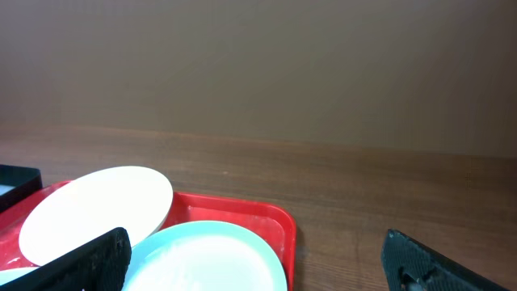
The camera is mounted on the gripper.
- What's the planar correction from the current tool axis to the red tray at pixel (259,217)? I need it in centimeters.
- Right 0.4 cm, down 18.2 cm.
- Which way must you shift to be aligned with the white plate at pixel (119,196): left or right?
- Left.
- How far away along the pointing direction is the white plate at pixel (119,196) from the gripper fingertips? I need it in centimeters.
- About 26.2 cm.
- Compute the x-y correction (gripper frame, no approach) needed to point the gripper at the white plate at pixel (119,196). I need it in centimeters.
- Left 21.5 cm, down 17.1 cm.
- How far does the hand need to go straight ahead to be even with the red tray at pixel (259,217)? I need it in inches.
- About 9.1 in.
